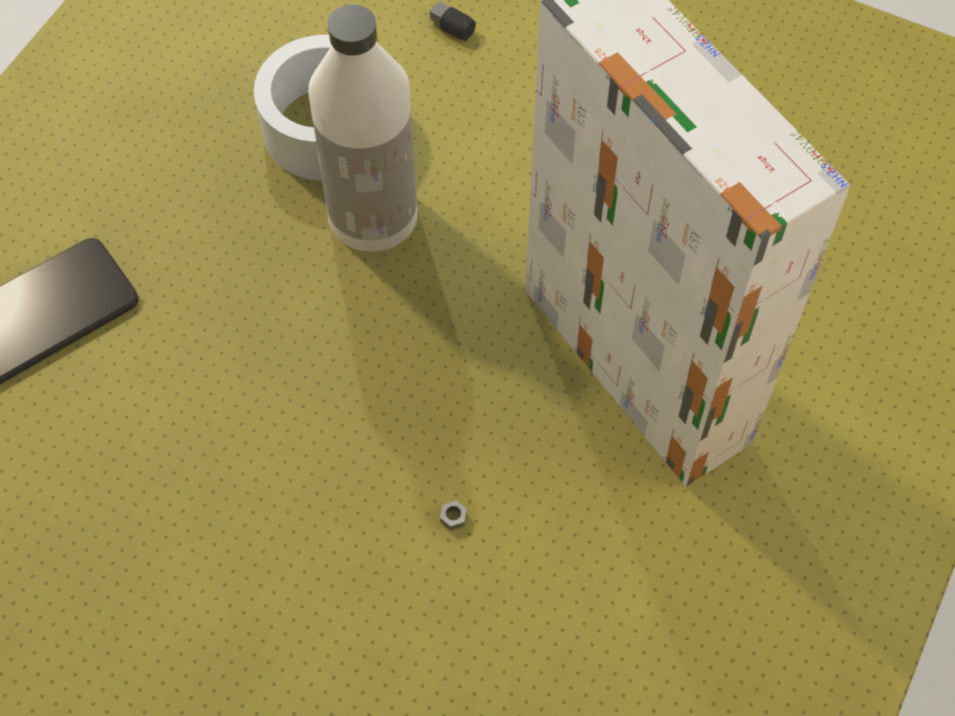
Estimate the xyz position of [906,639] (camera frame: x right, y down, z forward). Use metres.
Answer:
(0.271, 0.178, 0.925)

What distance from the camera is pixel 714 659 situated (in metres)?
0.92

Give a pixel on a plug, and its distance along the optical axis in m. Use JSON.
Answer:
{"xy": [453, 21], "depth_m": 1.152}

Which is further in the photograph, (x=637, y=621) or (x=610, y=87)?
(x=637, y=621)

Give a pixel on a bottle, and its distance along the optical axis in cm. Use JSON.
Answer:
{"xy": [364, 135], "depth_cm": 94.7}

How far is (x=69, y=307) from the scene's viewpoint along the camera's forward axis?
3.394 feet

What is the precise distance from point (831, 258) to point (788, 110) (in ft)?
0.45

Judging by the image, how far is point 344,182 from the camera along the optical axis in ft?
3.27

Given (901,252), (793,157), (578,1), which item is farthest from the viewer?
(901,252)

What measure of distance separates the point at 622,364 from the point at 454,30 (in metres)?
0.35

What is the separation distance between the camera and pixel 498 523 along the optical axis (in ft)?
3.16

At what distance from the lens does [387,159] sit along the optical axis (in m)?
0.98

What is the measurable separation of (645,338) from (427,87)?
34.0 cm

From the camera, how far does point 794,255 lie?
0.76 m

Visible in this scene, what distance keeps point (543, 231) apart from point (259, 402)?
229 mm

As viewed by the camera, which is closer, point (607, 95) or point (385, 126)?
point (607, 95)

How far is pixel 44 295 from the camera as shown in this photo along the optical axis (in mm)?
1039

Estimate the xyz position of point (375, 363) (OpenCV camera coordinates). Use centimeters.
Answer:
(-7.2, 0.4, 102.2)

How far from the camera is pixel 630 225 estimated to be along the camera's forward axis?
838mm
